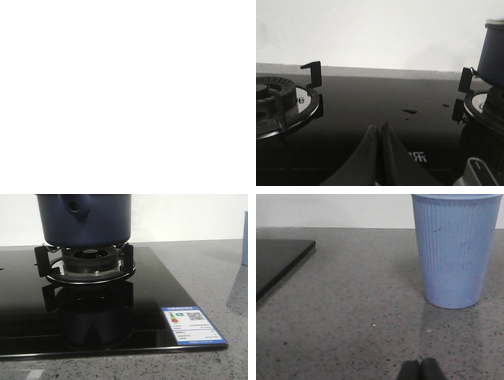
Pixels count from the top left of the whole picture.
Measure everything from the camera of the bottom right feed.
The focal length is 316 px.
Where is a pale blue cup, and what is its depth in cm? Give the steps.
Pixel: (456, 243)
Opposite edges: (417, 246), (491, 246)
Size in pixels = 491 − 417 = 74 px
True size ≈ 6.6 cm
Depth = focal length × true size ÷ size in pixels = 316 × 6.6 ÷ 74 = 28.2 cm
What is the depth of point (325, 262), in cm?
42.4
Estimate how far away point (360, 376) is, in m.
0.224
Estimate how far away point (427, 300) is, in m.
0.321
